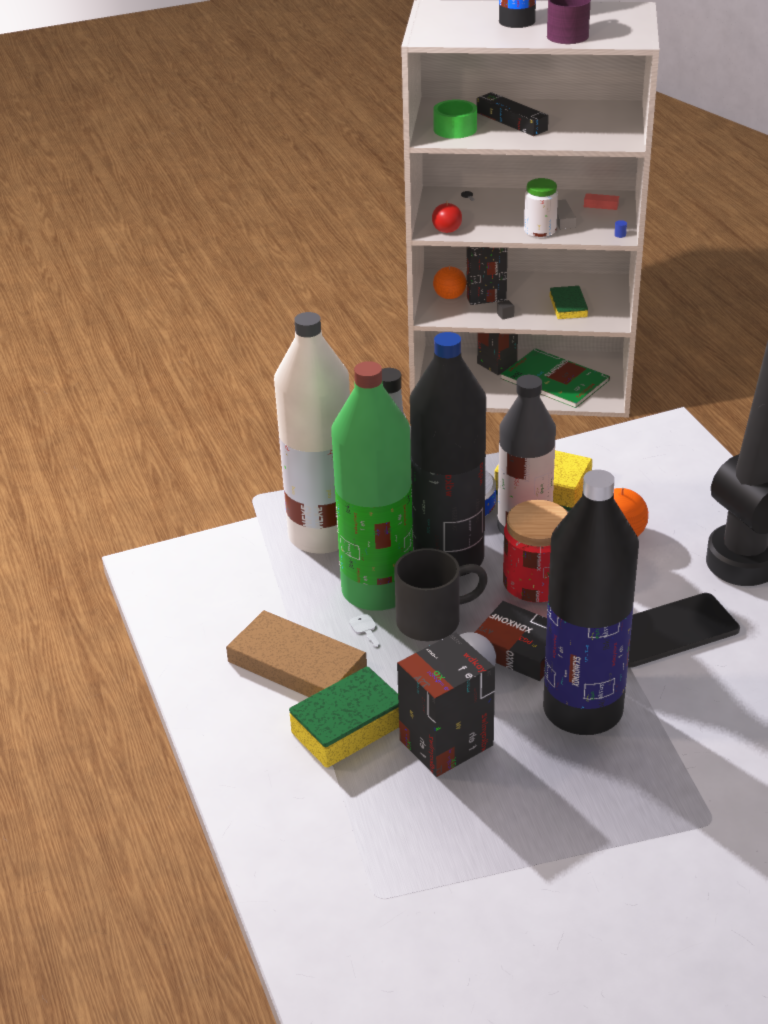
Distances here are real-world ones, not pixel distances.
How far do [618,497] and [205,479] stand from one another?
1692 millimetres

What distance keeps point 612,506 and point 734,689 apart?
1.068ft

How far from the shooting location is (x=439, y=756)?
5.149 ft

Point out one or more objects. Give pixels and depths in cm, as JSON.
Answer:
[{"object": "bottle", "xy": [449, 456], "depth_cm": 173.0}]

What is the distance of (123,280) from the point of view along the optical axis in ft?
13.569

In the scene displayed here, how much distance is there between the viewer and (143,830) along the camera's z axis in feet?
8.529

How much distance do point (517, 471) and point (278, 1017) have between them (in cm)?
73.0

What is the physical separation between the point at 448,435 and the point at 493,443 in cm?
177.3

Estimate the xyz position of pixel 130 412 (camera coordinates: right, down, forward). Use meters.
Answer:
(-0.607, -0.238, 3.622)

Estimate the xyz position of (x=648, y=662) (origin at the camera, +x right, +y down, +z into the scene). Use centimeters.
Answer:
(29.9, 17.0, 171.1)

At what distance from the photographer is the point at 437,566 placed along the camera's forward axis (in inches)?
69.81

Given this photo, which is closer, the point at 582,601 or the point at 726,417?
the point at 582,601

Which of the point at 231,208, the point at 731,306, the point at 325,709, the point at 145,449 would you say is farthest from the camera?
the point at 231,208

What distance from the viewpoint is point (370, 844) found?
1519 mm

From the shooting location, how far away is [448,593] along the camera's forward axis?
1.719 metres

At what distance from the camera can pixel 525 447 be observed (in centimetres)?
180.3

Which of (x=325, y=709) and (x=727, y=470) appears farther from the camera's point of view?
(x=727, y=470)

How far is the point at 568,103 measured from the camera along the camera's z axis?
10.975ft
